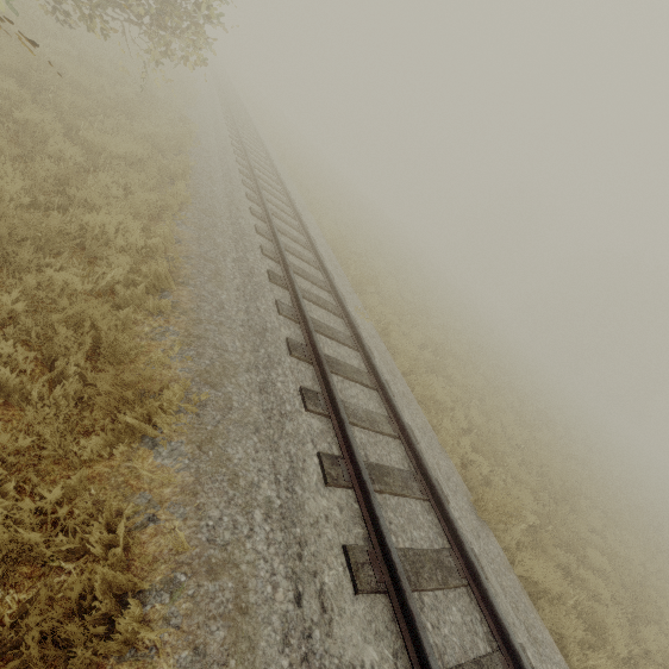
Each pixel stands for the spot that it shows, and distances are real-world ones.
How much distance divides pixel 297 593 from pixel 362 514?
1.16 metres

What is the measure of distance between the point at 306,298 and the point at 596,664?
7.80 meters

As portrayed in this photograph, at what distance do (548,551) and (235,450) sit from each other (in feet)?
22.9

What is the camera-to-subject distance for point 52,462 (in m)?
3.44

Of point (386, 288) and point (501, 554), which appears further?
point (386, 288)

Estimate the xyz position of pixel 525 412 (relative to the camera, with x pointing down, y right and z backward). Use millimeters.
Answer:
(3417, 8462, -16483)

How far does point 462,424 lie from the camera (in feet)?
32.0

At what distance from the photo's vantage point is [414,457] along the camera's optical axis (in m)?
5.95

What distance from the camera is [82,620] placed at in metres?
2.50

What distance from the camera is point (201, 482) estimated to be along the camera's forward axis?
359cm

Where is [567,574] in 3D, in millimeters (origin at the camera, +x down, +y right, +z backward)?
(5208, 5084, -8191)

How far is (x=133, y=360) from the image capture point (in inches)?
180

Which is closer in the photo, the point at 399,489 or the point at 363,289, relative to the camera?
the point at 399,489

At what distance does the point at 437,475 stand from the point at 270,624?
153 inches

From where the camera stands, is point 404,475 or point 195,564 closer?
point 195,564

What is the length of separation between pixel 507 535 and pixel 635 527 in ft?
38.0

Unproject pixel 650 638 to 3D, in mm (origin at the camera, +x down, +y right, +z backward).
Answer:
(5985, 6246, -7370)

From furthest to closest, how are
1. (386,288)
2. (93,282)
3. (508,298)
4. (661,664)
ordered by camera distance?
(508,298) > (386,288) > (661,664) > (93,282)

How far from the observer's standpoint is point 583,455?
1895cm

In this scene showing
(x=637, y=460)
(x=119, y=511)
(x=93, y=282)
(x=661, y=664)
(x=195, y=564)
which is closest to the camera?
(x=195, y=564)

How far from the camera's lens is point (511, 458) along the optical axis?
10.9 metres

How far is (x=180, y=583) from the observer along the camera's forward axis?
295 cm
